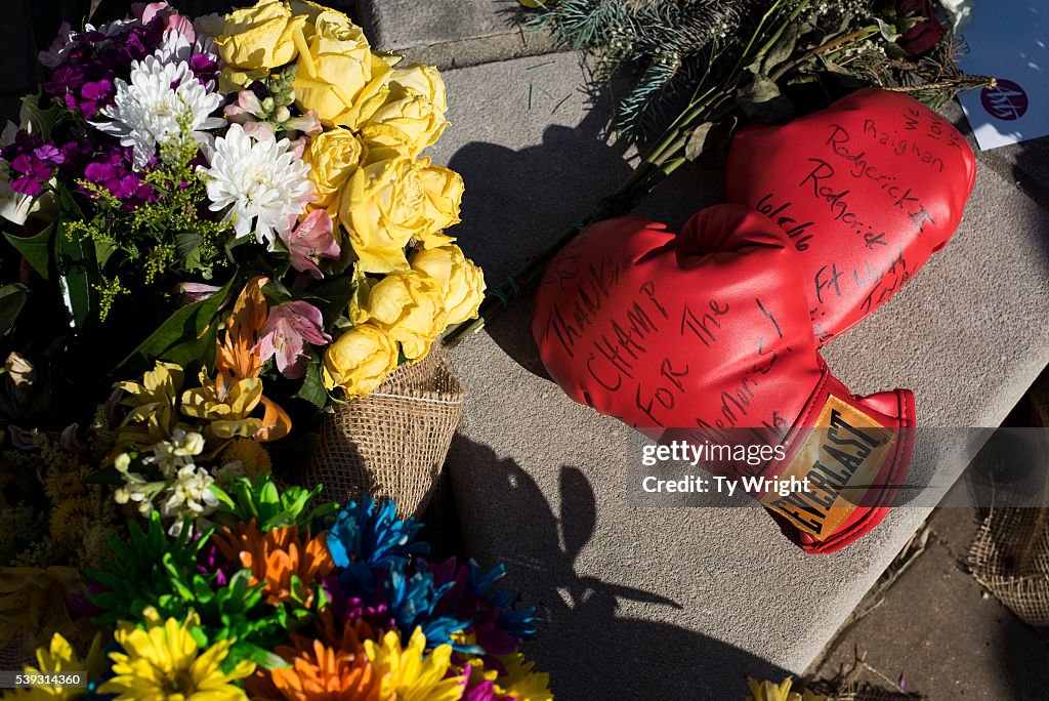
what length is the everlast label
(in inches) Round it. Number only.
4
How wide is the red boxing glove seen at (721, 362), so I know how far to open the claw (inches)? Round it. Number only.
6
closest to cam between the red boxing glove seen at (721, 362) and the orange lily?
orange lily
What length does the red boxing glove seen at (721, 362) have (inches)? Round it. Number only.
12
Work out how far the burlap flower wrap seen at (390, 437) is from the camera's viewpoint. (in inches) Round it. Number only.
30
